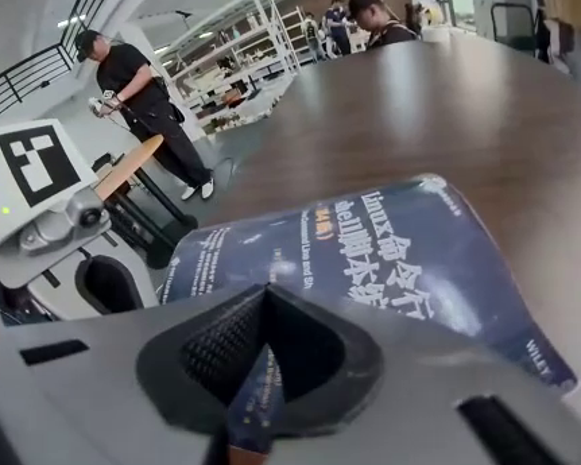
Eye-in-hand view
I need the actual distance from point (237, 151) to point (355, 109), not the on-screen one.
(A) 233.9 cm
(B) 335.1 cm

(A) 233.9 cm

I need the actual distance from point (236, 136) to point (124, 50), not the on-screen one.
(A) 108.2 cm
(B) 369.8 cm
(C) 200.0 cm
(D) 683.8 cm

(C) 200.0 cm

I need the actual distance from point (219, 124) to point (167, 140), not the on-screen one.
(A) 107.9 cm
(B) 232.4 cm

(B) 232.4 cm

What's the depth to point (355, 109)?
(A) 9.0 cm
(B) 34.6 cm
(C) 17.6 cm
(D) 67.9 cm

(B) 34.6 cm

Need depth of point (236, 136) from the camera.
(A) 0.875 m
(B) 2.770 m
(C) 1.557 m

(B) 2.770 m

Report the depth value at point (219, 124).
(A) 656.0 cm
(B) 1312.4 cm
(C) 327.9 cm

(C) 327.9 cm

